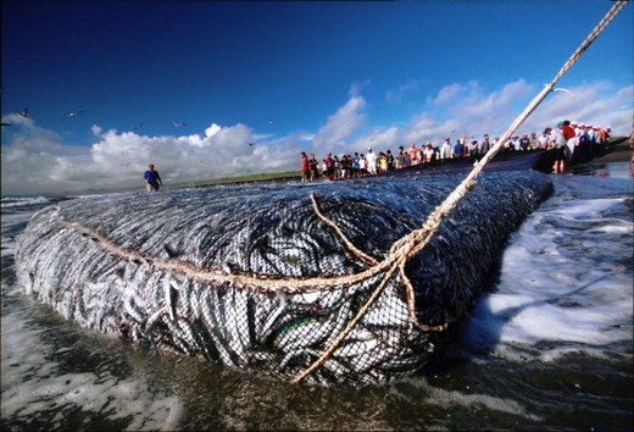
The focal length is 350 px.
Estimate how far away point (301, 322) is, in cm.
308.5
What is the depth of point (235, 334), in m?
3.18
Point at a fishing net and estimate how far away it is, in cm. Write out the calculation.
Location: (279, 271)
Edge pixels: (20, 275), (495, 260)
Apparent size = √((495 - 20)² + (275 - 260)²) = 475 px
Actual size ≈ 453.8 cm
Distance = focal length · actual size / apparent size = 350 · 453.8 / 475 = 334.4 cm
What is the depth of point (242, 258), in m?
3.24
